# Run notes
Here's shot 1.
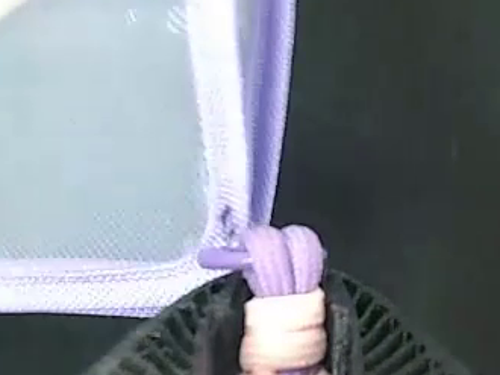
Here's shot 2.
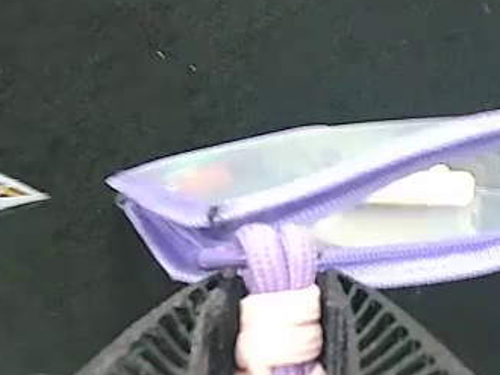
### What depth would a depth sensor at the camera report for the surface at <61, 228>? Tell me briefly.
Around 0.349 m.

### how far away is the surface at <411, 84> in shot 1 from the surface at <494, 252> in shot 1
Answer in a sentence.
It comes to 0.080 m.

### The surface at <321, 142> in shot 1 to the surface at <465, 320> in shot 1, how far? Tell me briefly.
Looks like 0.097 m.

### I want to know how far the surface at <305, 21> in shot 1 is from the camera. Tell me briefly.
0.282 m from the camera.

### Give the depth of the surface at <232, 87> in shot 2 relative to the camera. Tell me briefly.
Estimated at 0.384 m.

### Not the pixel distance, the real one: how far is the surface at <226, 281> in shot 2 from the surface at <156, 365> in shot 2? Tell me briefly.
Roughly 0.027 m in a straight line.

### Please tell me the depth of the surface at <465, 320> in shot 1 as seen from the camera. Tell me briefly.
Around 0.283 m.

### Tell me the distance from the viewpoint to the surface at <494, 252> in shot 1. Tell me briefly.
Roughly 0.286 m from the viewpoint.

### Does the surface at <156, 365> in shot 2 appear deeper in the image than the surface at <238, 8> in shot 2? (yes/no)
No

